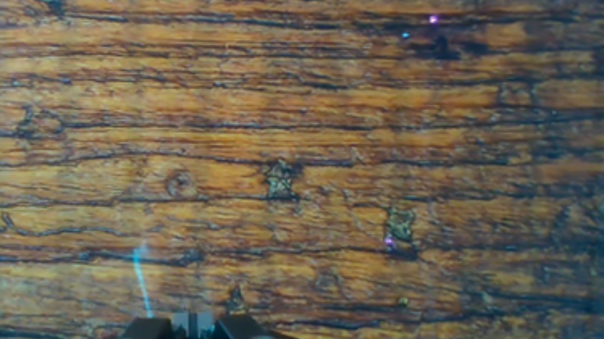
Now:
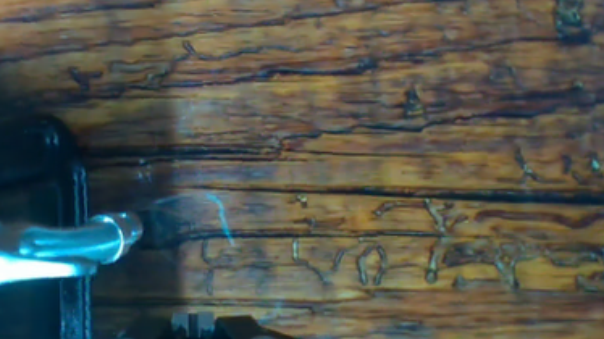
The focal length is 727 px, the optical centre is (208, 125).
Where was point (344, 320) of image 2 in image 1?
out of view
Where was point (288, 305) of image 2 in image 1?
out of view
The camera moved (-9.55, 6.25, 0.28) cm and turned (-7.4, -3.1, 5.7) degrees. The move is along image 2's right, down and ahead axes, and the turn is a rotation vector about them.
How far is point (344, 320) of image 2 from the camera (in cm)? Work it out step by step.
Same point in image 1: out of view, so can't triangulate
Depth ≈ 32.4 cm
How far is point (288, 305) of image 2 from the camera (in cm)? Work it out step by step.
Same point in image 1: out of view, so can't triangulate
Depth ≈ 32.5 cm
